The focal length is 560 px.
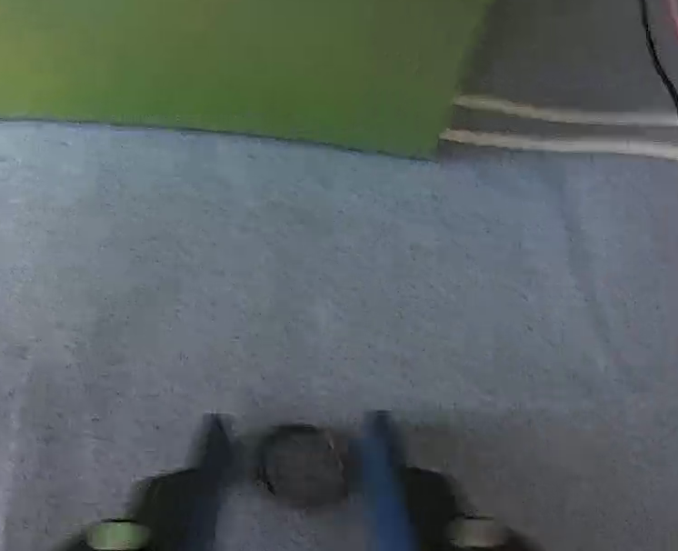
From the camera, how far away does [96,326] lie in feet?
0.443

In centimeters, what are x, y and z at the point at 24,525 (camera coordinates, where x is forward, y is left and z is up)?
(11.5, 7.8, -6.3)

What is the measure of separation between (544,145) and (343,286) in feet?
0.258

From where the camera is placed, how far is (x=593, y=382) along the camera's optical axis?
13.8cm

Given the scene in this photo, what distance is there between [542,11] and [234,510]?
0.194 meters

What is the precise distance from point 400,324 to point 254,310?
0.037 m

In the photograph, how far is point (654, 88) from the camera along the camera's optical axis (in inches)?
6.86

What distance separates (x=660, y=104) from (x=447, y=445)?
5.62 inches

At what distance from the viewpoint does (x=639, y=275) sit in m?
0.149

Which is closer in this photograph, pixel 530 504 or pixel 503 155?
pixel 530 504

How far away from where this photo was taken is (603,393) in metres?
0.136

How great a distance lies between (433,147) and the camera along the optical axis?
5.83 inches

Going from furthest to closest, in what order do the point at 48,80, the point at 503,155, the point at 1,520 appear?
the point at 503,155
the point at 48,80
the point at 1,520

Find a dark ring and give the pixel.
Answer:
[303,465]

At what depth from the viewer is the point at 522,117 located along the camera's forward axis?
6.53 inches

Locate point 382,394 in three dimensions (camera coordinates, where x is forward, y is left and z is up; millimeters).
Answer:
(134, -11, -29)

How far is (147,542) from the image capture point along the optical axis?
7.3 centimetres

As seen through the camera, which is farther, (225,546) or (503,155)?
(503,155)
